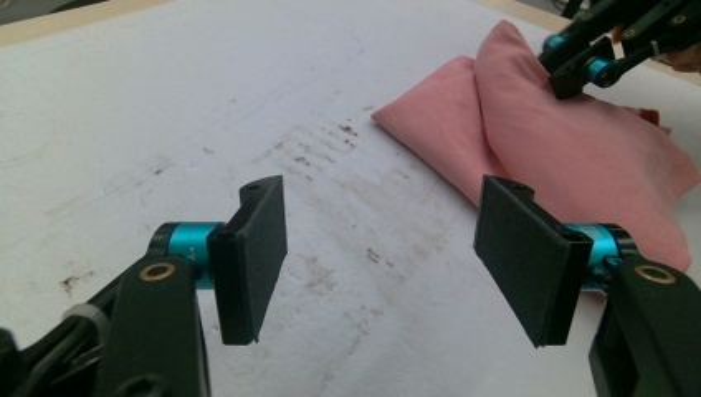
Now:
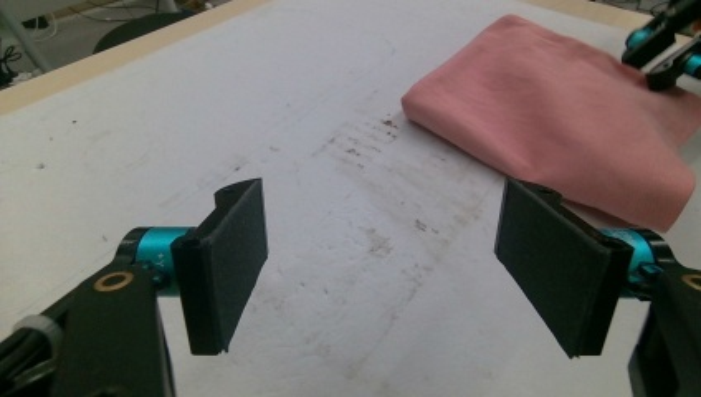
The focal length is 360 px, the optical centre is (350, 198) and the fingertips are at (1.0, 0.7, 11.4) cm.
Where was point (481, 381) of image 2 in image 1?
out of view
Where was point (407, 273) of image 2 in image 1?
[351, 318]
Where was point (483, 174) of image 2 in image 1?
[450, 197]
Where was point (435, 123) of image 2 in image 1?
[412, 134]
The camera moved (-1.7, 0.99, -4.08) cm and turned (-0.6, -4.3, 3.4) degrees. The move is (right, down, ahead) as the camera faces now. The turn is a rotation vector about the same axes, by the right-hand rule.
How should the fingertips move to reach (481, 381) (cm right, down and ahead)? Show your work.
Same point in image 1: out of view, so can't triangulate
Estimated depth ≈ 17.2 cm
Right of the camera = (x - centre x) × depth / focal length = (481 - 350) × 17.2 / 360 = 6.3 cm
Down from the camera = (y - centre y) × depth / focal length = (381 - 198) × 17.2 / 360 = 8.7 cm
From the fingertips = (right, down, depth) - fingertips = (6.3, 8.7, 17.2) - (1.0, 0.7, 11.4) = (5.3, 8.0, 5.8) cm
Would the fingertips close on that exact spot? no
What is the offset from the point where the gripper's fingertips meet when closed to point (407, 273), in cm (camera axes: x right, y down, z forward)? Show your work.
Same point in image 1: (351, 318)
Lens distortion: small
Corrected for the turn = (351, 318) rotated by (0.6, 4.3, -3.4) degrees = (385, 313)
Disparity in y = 313 - 273 = 40 px
Pixels from centre = 313 - 198 = 115 px
Depth = (focal length × move down - pixels from centre × move ahead) / disparity = (360 × 0.99 - 115 × (-4.08)) / 40 = (356.4 - (-469.2)) / 40 = 825.6 / 40 = 20.6 cm
Right of the camera = (x - centre x) × depth / focal length = (407 - 350) × 20.6 / 360 = 3.3 cm
Down from the camera = (y - centre y) × depth / focal length = (273 - 198) × 20.6 / 360 = 4.3 cm
From the fingertips = (right, down, depth) - fingertips = (3.3, 4.3, 20.6) - (1.0, 0.7, 11.4) = (2.3, 3.6, 9.2) cm
Would the fingertips close on that exact spot? no
